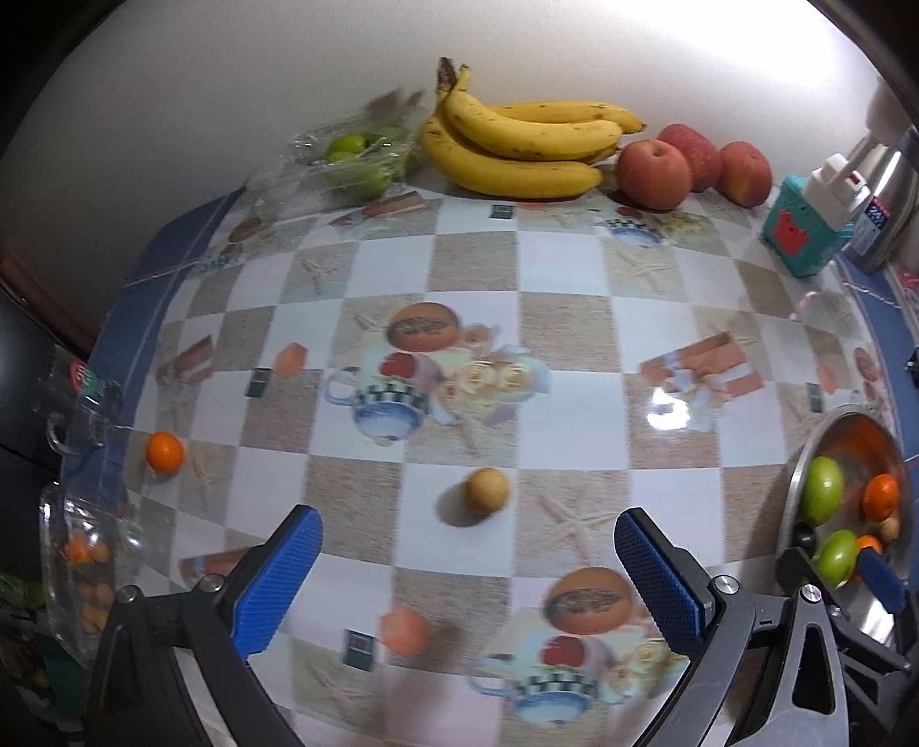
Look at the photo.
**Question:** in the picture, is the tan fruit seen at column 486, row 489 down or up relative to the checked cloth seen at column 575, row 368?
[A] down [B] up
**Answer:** A

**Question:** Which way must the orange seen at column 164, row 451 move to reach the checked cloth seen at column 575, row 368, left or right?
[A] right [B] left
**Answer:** A

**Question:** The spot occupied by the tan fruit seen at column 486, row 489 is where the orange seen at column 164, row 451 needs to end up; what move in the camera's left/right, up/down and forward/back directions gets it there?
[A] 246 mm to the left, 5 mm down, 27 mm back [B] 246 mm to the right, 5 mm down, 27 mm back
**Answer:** B

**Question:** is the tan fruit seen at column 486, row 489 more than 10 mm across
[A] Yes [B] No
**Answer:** A

